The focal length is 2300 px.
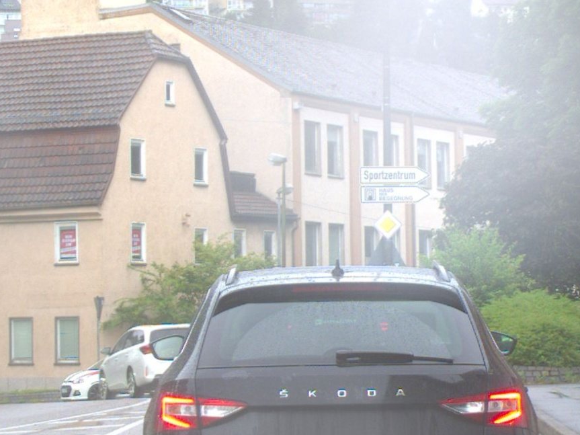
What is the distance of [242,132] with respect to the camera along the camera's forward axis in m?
79.5

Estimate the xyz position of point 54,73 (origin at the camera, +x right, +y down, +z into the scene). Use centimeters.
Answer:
(-794, -482, 7759)

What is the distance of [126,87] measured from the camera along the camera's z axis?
7532 cm

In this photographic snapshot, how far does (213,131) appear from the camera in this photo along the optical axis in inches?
3068

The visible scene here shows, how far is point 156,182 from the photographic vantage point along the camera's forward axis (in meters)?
74.7

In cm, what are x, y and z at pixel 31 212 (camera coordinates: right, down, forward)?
(-838, -14, 7438)

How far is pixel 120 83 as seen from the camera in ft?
248

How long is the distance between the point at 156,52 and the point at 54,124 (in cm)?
418

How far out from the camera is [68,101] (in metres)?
75.7

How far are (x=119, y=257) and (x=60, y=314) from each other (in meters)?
2.85

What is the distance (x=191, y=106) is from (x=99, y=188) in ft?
17.5

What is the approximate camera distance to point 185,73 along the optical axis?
76430 millimetres

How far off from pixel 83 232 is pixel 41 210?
64.1 inches

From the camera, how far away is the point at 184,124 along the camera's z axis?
76.3 meters

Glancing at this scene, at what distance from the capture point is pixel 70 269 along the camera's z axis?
74.0 m

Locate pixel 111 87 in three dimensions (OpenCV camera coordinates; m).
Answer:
(-5.86, -4.25, 75.85)
